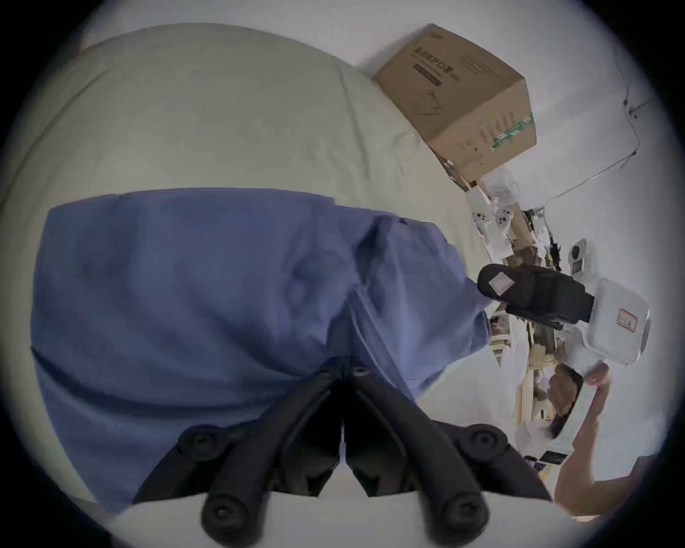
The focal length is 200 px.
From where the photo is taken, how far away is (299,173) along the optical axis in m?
0.174

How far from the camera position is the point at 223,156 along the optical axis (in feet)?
0.434

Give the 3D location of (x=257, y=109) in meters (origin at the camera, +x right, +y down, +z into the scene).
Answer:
(-0.100, -0.193, 0.171)

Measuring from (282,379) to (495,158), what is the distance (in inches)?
45.69

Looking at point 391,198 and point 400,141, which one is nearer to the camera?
point 391,198

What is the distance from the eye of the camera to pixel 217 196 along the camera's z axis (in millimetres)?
109

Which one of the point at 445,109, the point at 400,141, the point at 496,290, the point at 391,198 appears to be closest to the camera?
the point at 496,290

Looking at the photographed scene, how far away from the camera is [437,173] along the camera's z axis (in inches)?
19.17

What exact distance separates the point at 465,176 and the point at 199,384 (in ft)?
3.857

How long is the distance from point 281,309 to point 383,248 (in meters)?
0.097

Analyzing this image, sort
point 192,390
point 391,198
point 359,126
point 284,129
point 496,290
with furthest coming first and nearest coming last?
point 359,126, point 391,198, point 284,129, point 496,290, point 192,390

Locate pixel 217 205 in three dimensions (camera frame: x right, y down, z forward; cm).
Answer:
(-7.8, -4.4, 10.7)

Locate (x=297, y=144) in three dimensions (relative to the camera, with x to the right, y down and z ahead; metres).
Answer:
(-0.049, -0.141, 0.187)

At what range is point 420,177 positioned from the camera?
37.0 cm

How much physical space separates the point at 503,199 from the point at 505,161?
29.8cm

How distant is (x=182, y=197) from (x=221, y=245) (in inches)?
1.76

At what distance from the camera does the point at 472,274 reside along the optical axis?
14.44 inches

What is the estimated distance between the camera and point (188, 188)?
10.4 centimetres

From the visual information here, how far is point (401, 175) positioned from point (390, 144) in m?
0.096

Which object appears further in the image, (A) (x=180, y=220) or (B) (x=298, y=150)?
(B) (x=298, y=150)

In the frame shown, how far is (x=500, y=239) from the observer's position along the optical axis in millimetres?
578

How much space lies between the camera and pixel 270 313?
112 mm

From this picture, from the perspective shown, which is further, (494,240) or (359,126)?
(494,240)
